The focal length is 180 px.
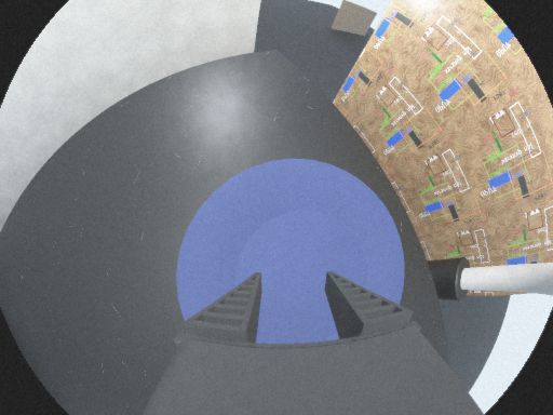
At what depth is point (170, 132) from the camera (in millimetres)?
199

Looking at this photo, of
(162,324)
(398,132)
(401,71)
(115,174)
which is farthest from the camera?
(398,132)

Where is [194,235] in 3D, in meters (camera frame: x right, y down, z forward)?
(-0.077, 0.026, 0.159)

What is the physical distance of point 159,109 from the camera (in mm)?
206

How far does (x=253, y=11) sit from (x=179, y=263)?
51.9 cm

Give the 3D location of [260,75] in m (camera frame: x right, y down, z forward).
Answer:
(-0.027, -0.225, 0.253)

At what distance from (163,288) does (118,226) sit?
3.65 inches

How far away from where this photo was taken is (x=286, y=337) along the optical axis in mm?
158

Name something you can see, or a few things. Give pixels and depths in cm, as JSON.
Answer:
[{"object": "plate", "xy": [290, 245], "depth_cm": 18.5}]

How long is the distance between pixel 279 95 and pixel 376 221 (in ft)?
0.74

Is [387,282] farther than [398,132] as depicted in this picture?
No

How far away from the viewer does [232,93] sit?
232 millimetres

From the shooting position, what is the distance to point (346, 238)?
197mm

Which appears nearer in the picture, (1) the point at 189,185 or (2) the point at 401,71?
(1) the point at 189,185

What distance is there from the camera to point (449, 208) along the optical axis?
379mm

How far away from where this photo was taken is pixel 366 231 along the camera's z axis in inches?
7.84

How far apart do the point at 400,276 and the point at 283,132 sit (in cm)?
24.1

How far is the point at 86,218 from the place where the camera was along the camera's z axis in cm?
14.8
